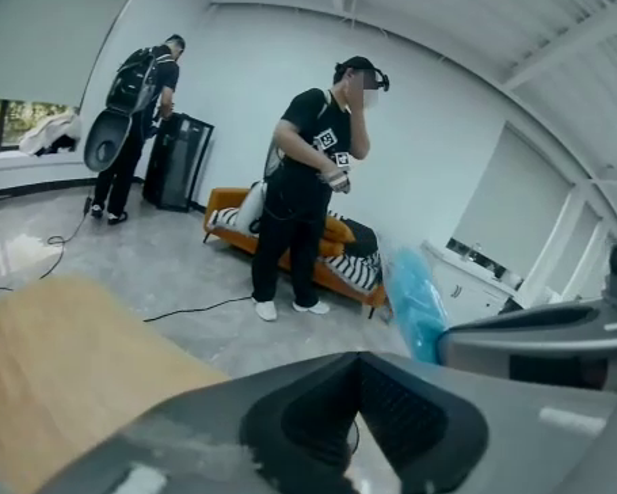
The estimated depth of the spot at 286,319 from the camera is 136.2 cm.
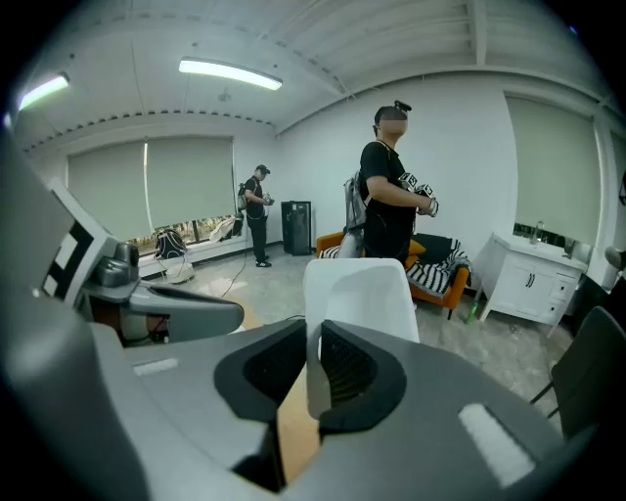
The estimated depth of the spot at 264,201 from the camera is 203.0 cm.
